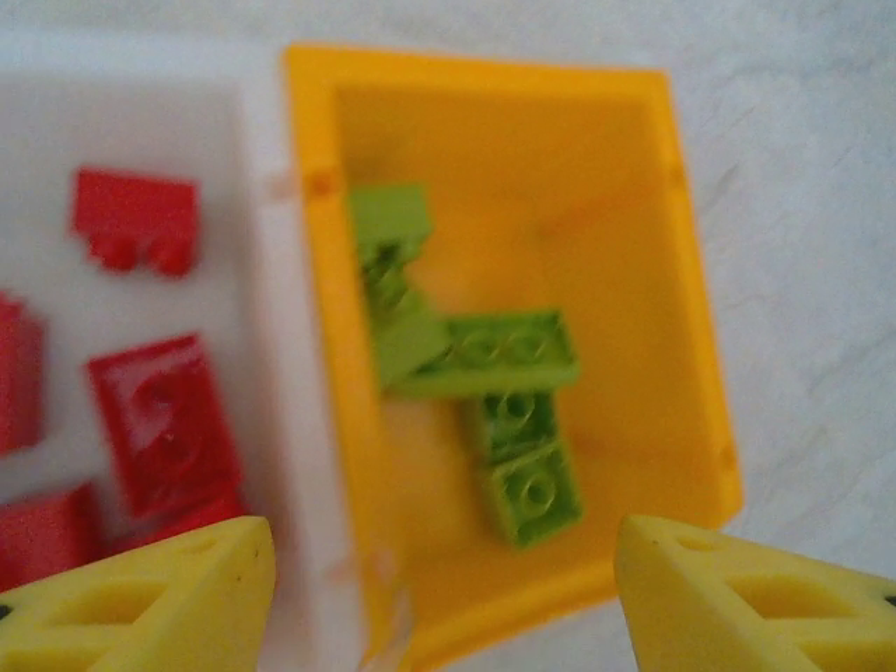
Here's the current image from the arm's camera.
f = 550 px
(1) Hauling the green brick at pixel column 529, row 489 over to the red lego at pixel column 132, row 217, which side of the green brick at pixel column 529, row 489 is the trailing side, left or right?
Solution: right
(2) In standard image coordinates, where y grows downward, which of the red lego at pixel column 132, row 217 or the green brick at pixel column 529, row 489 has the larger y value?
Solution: the green brick
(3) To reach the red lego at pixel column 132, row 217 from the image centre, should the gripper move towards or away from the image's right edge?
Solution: away from
